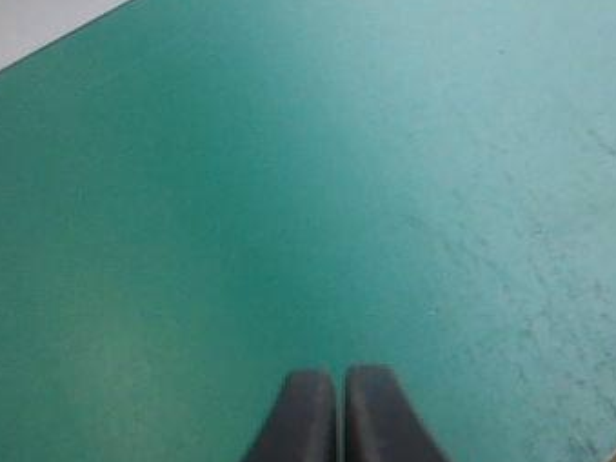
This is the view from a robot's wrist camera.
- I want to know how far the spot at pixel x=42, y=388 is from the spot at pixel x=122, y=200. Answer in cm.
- 11.6 cm
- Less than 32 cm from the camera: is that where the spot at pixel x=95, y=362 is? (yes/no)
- no
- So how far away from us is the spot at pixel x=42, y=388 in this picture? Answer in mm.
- 498 mm
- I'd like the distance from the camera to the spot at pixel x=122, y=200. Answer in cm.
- 53.9 cm
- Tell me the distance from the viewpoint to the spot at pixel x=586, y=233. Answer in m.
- 0.425 m
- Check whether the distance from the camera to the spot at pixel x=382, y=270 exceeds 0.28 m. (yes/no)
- yes
